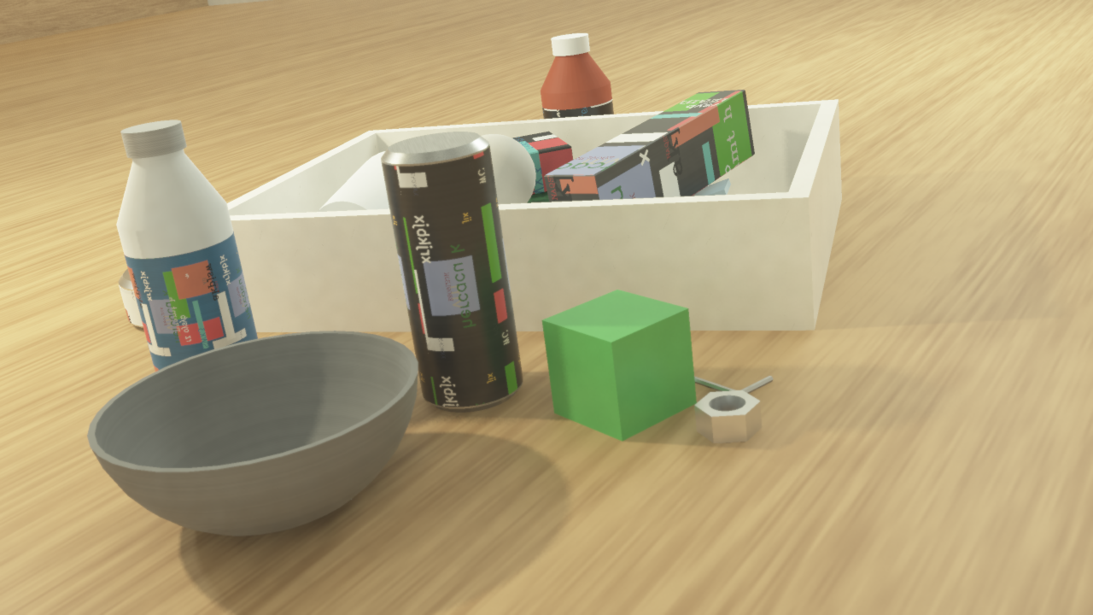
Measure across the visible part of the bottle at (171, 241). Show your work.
Real size ≈ 5.5 cm
Edges: (123, 253), (231, 227)
Size in the image = √((231 − 123)² + (253 − 227)²) = 111 px
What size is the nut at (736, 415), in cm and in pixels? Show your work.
Real size ≈ 2.8 cm
Edges: (696, 418), (760, 414)
Size in the image = √((760 − 696)² + (418 − 414)²) = 64 px
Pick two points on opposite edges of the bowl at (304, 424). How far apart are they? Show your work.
Real size ≈ 12.5 cm
Edges: (109, 474), (415, 397)
Size in the image = √((415 − 109)² + (474 − 397)²) = 316 px
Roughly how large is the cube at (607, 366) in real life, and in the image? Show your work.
Real size ≈ 6.9 cm
Edges: (549, 374), (692, 355)
Size in the image = √((692 − 549)² + (374 − 355)²) = 144 px
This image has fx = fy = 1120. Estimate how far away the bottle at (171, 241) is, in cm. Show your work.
Distance from the camera = focal length × real size / size in the image = 1120 × 5.5 / 111 = 55.5 cm
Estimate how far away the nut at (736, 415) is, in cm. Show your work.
Distance from the camera = focal length × real size / size in the image = 1120 × 2.8 / 64 = 49.0 cm
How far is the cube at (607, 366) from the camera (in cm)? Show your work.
Distance from the camera = focal length × real size / size in the image = 1120 × 6.9 / 144 = 53.7 cm
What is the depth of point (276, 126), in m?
1.484
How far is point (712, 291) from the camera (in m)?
0.619
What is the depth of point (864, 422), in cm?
50.4
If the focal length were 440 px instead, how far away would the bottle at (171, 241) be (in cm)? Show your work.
Distance from the camera = focal length × real size / size in the image = 440 × 5.5 / 111 = 21.8 cm
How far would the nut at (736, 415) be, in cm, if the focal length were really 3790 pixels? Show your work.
Distance from the camera = focal length × real size / size in the image = 3790 × 2.8 / 64 = 165.8 cm
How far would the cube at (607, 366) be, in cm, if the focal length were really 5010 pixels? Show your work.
Distance from the camera = focal length × real size / size in the image = 5010 × 6.9 / 144 = 240.1 cm
